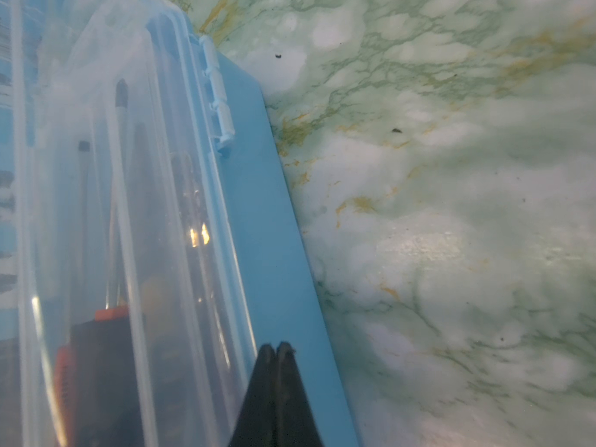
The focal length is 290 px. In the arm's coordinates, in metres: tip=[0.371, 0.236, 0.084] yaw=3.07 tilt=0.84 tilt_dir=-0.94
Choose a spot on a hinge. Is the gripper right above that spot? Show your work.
Hinge: pixel (217, 90)
Going straight down, the gripper lands at: (348, 312)
Gap right in the image ≈ -0.026 m
Gap up in the image ≈ 0.095 m
Image right, in the arm's axes = (cos(yaw), sin(yaw)) = (cos(3.07), sin(3.07)) = (-0.997, 0.072)
Image up, in the arm's axes = (-sin(yaw), cos(yaw)) = (-0.072, -0.997)
Move = gap right × image right + gap up × image up = -0.026 × (-0.997, 0.072) + 0.095 × (-0.072, -0.997) = (0.019, -0.097) m
Goal = tip + move = (0.371, 0.236) + (0.019, -0.097) = (0.390, 0.139) m
Length of the move = √(0.019² + (-0.097)²) = 0.099 m
Lined up (within 0.02 m)? 0.099 ≥ 0.02, so no
